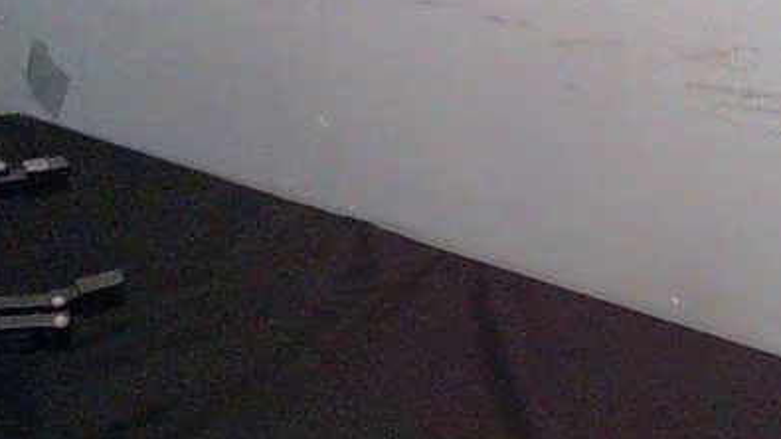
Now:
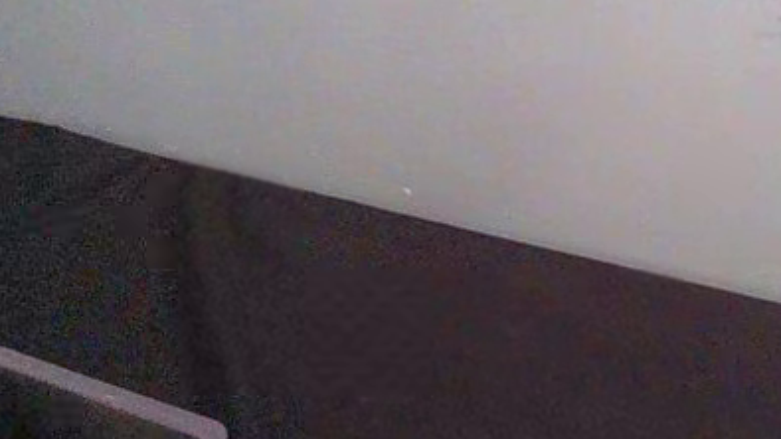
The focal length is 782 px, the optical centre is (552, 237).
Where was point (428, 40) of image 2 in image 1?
[714, 176]
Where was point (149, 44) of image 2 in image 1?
[459, 162]
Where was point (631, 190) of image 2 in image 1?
out of view
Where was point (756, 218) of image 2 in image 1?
out of view
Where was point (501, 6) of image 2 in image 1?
out of view
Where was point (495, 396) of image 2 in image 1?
out of view
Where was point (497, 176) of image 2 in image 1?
[765, 296]
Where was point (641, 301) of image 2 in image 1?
out of view
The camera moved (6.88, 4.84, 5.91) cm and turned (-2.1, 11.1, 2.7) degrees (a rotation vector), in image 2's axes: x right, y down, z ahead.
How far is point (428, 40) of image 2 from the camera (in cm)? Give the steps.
Same point in image 1: (714, 176)
Lens distortion: small
Without the rotation = (714, 176) rotated by (2.1, -11.1, -2.7) degrees = (557, 145)
Parallax in x = 557 − 428 = 129 px
Pixels from centre = 557 − 552 = 5 px
Depth = (focal length × move right − pixels from centre × move ahead) / parallax = (782 × 6.88 − 5 × 5.91) / 129 = (5380.16 − 29.55) / 129 = 5350.61 / 129 = 41.5 cm
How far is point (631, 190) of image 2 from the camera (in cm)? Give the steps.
Same point in image 1: out of view, so can't triangulate
Estimated depth ≈ 42.0 cm
